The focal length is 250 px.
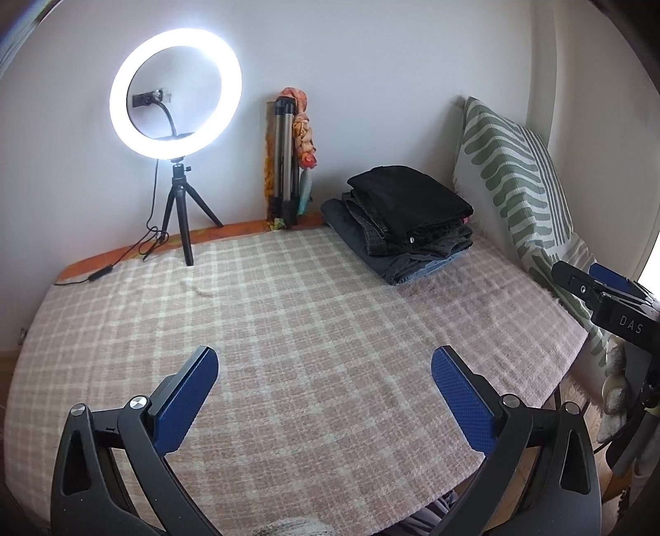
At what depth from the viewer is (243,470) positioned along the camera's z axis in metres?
0.188

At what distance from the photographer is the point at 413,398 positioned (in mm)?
265

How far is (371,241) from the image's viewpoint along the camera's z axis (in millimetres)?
402

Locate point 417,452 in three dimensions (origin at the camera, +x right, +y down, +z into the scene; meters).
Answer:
(0.094, 0.189, 0.212)

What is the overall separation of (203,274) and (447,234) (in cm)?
42.0

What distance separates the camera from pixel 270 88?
0.402m

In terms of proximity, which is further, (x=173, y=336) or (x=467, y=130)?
(x=467, y=130)

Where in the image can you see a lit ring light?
(175, 93)

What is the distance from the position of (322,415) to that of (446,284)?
0.319 meters

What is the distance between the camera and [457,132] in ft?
1.999

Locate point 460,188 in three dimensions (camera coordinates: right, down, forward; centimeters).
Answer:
(38.5, -25.5, 64.9)

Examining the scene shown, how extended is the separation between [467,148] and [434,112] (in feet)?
0.466

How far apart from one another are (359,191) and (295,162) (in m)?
0.142

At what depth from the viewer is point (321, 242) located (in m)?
0.507

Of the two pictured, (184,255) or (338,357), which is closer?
(338,357)

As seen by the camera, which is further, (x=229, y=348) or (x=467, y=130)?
(x=467, y=130)

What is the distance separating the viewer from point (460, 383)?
0.251ft

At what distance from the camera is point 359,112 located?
1.622ft

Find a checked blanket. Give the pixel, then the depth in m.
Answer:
(314, 313), 0.356 m
